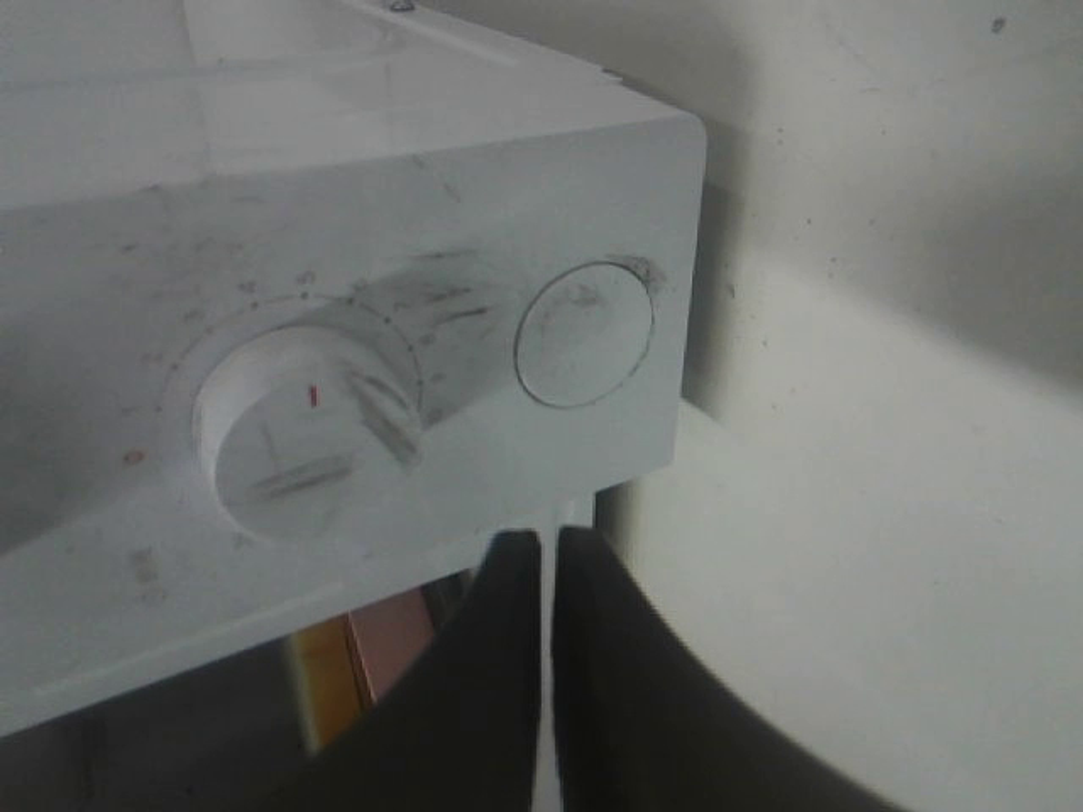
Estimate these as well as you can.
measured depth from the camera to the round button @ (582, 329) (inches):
7.1
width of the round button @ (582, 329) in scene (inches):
1.3
